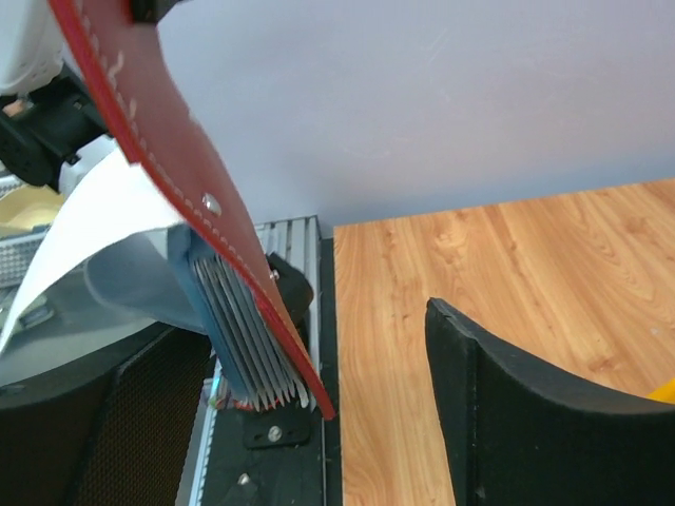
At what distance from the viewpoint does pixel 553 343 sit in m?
0.508

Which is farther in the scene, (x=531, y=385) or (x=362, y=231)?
(x=362, y=231)

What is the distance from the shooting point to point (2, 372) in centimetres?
60.5

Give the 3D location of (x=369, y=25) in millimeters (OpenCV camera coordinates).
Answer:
(43, -301, 596)

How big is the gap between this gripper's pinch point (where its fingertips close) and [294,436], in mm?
358

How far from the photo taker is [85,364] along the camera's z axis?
91mm

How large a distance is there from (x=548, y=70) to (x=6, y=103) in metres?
0.648

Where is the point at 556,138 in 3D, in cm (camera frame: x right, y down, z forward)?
(34.0, -17.8, 70.0)

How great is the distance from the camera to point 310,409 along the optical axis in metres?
0.484

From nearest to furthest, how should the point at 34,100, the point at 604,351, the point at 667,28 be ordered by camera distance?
the point at 34,100 → the point at 604,351 → the point at 667,28

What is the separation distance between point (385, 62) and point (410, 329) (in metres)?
0.365

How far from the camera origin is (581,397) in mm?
70

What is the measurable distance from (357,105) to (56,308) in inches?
21.71

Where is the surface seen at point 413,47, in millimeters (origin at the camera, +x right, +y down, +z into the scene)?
(104, -280, 614)

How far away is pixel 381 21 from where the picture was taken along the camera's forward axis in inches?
23.34

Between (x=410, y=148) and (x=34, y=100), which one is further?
(x=410, y=148)

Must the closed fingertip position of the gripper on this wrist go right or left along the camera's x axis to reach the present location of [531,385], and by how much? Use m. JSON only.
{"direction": "right", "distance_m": 0.039}

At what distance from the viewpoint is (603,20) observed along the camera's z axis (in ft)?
1.968

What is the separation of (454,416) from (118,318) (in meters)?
0.644

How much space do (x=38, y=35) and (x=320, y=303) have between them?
422 mm

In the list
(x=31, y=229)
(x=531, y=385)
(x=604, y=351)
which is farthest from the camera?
(x=31, y=229)

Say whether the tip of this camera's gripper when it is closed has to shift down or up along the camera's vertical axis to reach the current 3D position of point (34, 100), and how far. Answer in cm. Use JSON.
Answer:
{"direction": "up", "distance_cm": 15.5}

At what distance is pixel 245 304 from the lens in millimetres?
117

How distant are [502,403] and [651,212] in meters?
0.719

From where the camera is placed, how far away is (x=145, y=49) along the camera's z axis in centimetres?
11.2

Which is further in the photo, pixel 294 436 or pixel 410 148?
pixel 410 148

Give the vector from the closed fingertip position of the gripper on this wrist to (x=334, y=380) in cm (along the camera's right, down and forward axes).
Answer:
(0.3, 12.7, 37.3)
